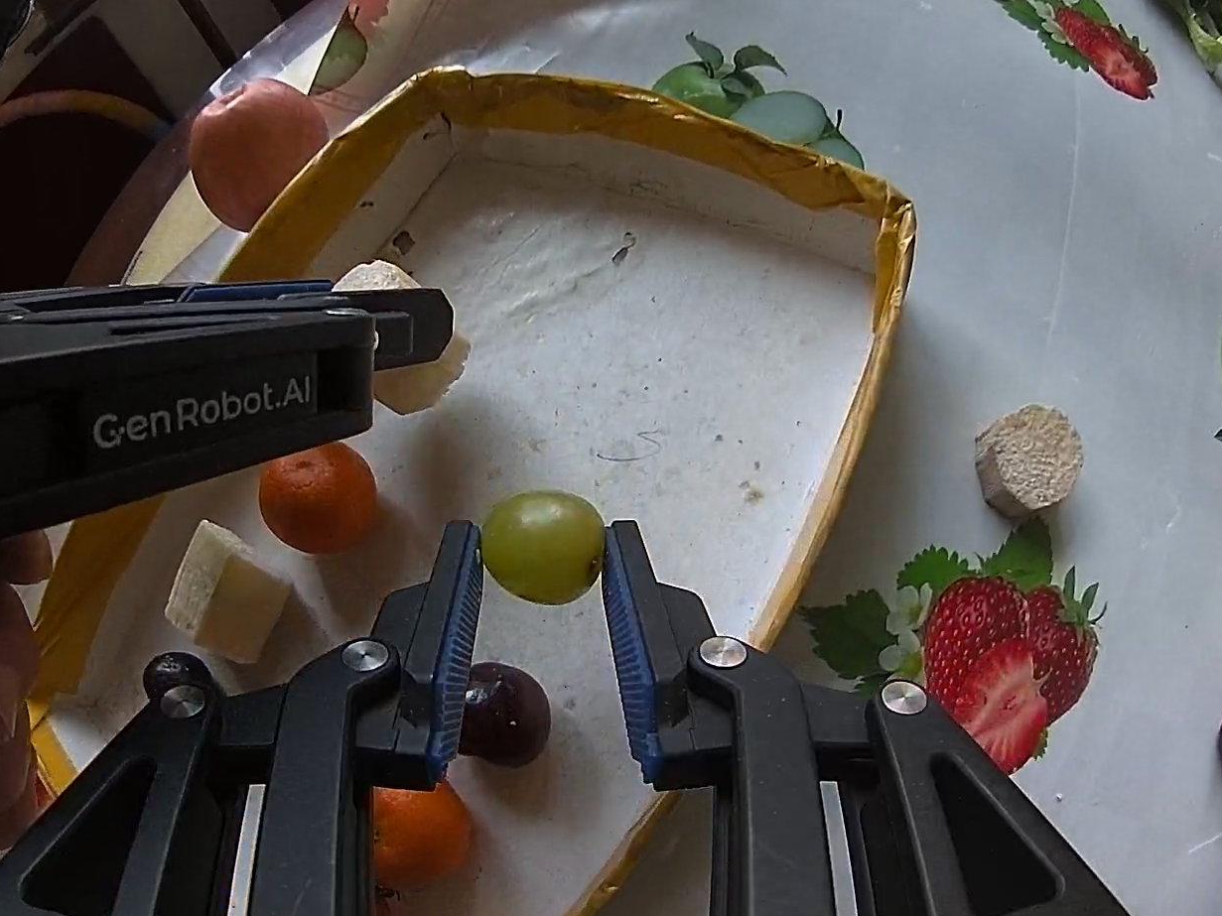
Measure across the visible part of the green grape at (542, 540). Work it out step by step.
True span ≈ 2.2 cm
Endpoints: (542, 490), (542, 602)
Span in the image = 602 − 490 = 112 px
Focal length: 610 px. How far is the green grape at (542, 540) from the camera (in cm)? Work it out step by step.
Distance = focal length × true span / span in the image = 610 × 2.2 / 112 = 12.0 cm
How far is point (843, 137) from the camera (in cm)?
18.9
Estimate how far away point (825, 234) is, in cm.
17.1
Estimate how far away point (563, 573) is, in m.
0.112
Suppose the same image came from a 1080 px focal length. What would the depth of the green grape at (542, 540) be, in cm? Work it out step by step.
Distance = focal length × true span / span in the image = 1080 × 2.2 / 112 = 21.2 cm
